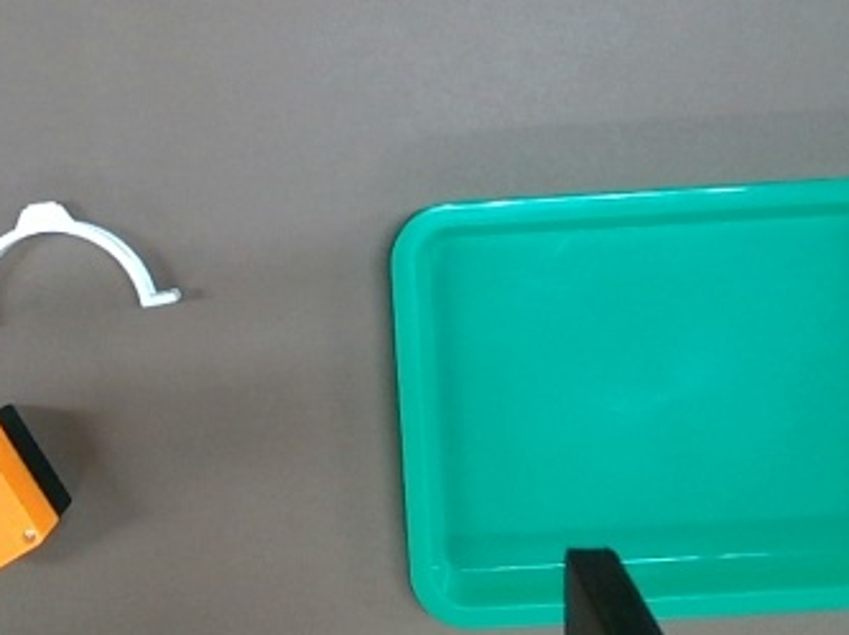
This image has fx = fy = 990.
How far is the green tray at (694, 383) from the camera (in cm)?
61.1
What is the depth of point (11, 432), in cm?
60.6
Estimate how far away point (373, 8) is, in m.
0.608
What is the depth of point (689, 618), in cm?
62.8
